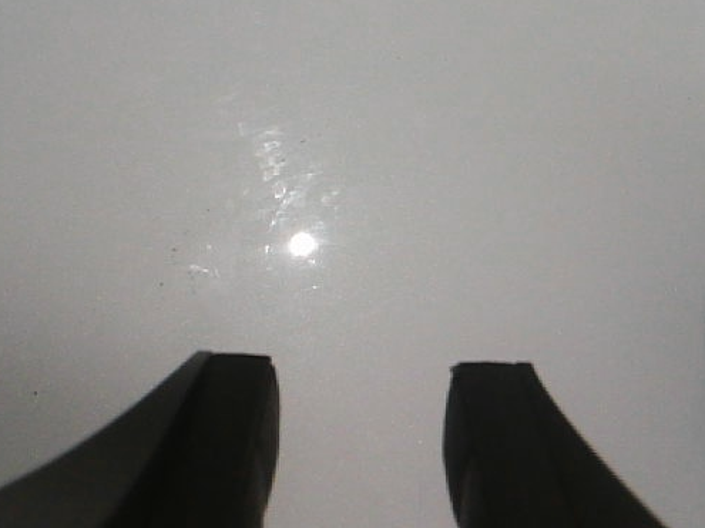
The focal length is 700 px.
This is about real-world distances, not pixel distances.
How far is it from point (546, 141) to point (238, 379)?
1.148 ft

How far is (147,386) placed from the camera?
334 millimetres

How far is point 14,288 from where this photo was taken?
1.167 ft

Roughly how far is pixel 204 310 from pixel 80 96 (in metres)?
0.163

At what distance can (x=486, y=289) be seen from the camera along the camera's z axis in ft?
1.204

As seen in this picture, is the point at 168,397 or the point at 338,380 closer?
the point at 168,397

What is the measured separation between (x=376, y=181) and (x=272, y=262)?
0.078m

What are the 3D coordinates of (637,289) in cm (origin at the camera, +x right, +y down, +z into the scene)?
(15.2, 1.4, 37.2)

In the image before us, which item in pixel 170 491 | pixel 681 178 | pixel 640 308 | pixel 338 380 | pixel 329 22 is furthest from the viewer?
pixel 329 22

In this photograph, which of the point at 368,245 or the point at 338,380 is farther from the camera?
the point at 368,245

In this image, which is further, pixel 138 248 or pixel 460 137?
pixel 460 137

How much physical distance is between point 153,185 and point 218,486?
1.068 feet

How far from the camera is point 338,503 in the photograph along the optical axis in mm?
313

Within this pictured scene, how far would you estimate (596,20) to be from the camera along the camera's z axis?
0.469 metres

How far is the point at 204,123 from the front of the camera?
0.411m

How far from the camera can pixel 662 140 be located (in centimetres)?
42.2

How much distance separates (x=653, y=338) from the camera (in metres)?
0.358

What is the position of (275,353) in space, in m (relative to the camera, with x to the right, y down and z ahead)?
(-0.038, 0.044, 0.345)

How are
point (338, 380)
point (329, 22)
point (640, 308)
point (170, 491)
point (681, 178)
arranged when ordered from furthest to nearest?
point (329, 22) → point (681, 178) → point (640, 308) → point (338, 380) → point (170, 491)

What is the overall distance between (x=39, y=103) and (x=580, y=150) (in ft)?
1.050

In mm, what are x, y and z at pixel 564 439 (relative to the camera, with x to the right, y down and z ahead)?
(28, 23, 93)

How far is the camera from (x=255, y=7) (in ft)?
1.508

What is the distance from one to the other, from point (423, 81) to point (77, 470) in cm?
38.8
